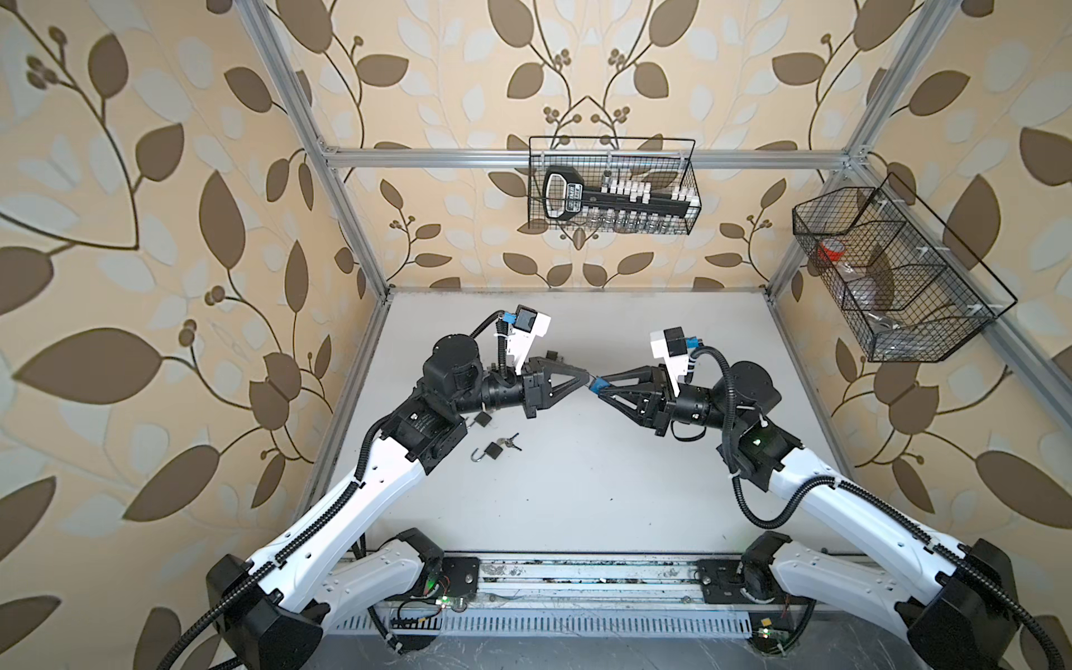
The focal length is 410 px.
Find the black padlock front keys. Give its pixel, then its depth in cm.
(494, 450), 91.5 cm
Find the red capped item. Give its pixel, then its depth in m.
(827, 248), 0.883 m
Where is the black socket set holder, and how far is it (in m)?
(566, 194), 0.858 m
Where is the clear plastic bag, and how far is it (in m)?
(893, 339), 0.648 m
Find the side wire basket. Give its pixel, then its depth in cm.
(903, 302), 75.8 cm
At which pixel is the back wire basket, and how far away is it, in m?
(577, 185), 0.840 m
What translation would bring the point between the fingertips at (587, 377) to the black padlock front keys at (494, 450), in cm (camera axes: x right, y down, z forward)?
-18.2, 19.7, 30.9
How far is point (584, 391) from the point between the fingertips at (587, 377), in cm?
2.2
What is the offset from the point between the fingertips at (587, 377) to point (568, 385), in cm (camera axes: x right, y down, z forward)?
-2.8, 1.2, -0.1
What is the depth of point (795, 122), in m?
0.888
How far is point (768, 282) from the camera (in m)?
1.247
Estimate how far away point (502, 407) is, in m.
0.564
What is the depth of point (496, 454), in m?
0.910
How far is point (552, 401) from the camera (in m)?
0.586
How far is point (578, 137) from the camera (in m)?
0.921
